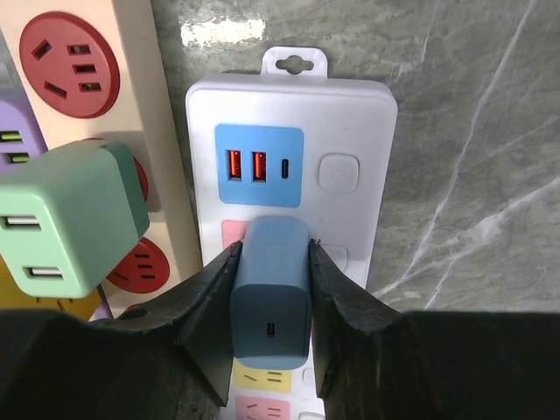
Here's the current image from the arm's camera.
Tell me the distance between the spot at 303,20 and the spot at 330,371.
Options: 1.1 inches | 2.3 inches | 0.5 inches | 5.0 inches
5.0 inches

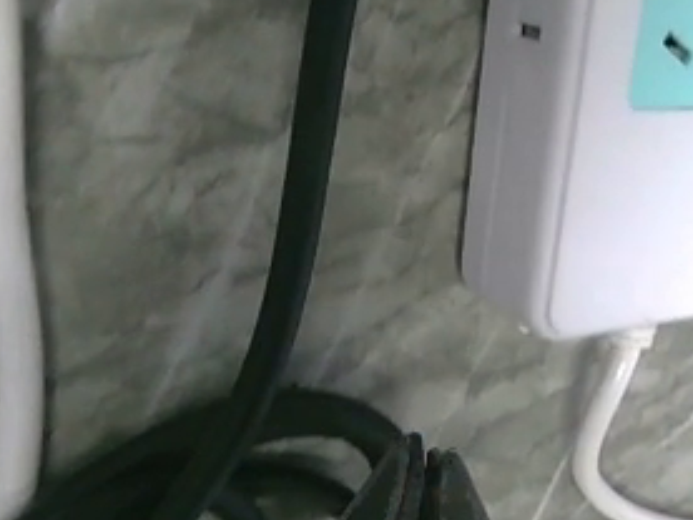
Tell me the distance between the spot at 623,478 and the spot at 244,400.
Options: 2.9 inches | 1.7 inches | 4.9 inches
4.9 inches

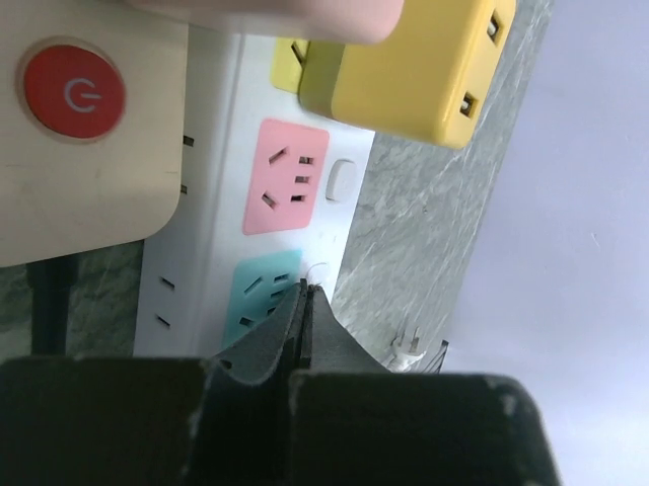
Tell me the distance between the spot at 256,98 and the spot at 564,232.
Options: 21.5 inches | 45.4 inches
21.5 inches

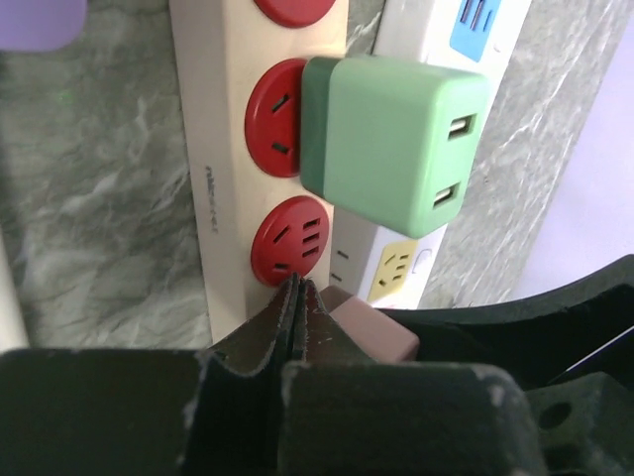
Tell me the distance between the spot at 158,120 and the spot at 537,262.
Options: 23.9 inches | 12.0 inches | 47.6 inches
23.9 inches

